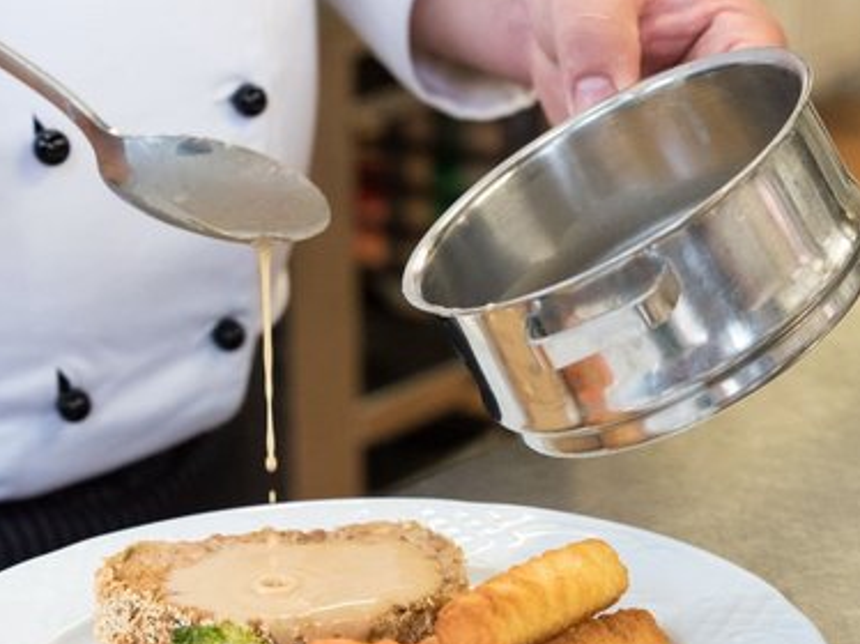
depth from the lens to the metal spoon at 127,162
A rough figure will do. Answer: approximately 107cm
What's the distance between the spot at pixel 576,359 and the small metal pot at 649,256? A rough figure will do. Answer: approximately 4cm
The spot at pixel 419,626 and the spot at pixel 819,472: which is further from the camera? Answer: the spot at pixel 819,472
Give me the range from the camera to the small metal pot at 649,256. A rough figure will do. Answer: approximately 92cm
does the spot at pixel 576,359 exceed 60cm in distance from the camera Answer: yes
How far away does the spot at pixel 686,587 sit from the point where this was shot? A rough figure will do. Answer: approximately 102cm
